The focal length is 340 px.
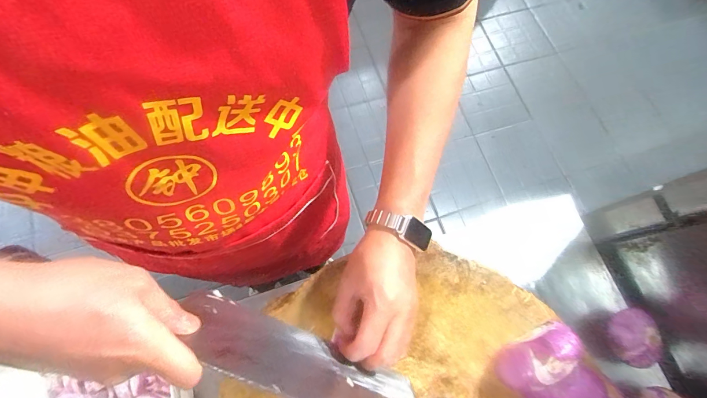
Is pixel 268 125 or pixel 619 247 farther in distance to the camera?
pixel 619 247

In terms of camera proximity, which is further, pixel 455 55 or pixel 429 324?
pixel 429 324

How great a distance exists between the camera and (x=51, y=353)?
0.19 m

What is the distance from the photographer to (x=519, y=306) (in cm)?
36.6

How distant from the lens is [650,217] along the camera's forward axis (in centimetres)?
53.8

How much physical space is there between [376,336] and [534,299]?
19.7 cm

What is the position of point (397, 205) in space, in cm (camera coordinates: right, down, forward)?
(4.5, 0.7, 34.4)

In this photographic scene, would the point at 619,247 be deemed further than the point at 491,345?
Yes

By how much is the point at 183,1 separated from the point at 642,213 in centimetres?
68.0

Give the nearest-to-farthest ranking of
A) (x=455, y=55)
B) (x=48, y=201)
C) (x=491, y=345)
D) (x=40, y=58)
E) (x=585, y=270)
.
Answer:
(x=40, y=58) → (x=48, y=201) → (x=455, y=55) → (x=491, y=345) → (x=585, y=270)

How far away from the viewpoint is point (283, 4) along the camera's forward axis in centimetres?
17.1

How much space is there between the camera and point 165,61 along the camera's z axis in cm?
16.3

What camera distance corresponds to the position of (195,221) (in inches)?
11.24

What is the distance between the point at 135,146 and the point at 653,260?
0.70m

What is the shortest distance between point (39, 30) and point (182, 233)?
0.19m

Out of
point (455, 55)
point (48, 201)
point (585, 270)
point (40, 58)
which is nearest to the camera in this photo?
point (40, 58)

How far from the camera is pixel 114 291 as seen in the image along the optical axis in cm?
20.8

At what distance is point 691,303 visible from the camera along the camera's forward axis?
19.94 inches

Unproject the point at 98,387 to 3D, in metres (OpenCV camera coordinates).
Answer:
(-0.341, 0.252, 0.455)

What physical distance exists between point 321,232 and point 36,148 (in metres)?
0.39

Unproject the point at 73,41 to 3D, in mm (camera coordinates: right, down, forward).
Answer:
(-116, -65, 141)

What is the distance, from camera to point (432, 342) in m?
0.36

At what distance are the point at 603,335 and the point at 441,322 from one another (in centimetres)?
33.8
